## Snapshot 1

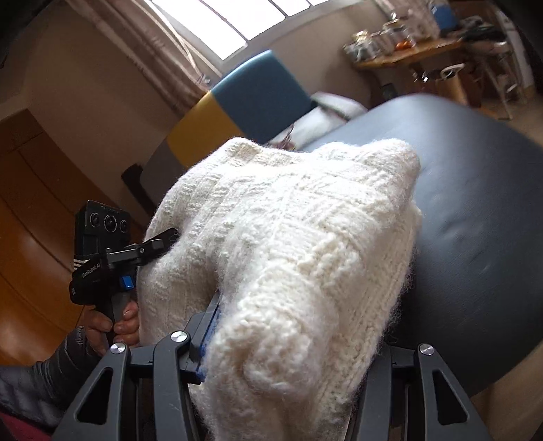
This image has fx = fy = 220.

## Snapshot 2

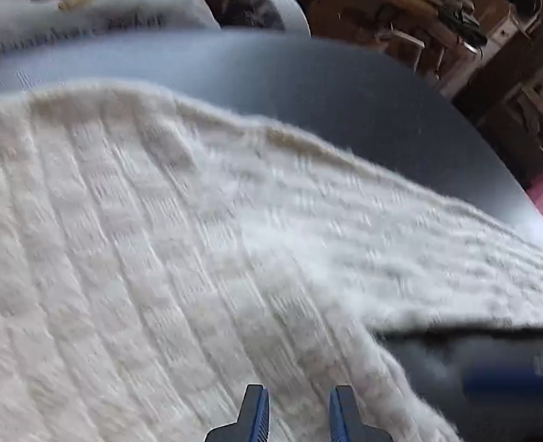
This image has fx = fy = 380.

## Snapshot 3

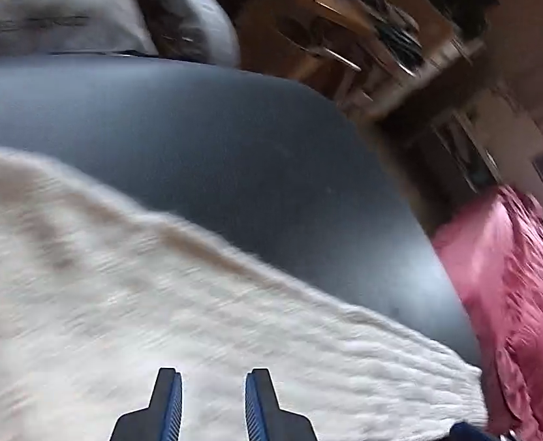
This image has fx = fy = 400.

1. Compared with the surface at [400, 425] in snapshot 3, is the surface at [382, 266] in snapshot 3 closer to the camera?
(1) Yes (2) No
(2)
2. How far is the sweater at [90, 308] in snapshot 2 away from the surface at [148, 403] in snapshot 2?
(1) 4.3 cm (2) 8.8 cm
(1)
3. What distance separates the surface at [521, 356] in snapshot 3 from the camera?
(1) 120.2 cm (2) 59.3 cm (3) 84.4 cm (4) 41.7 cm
(3)
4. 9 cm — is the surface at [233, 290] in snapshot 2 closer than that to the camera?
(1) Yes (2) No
(2)
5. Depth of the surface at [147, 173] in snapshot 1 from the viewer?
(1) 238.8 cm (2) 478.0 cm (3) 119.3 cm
(3)
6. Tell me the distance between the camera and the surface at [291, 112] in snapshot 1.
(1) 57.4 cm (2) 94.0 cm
(2)
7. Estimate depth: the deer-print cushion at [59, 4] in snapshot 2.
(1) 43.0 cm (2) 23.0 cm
(1)
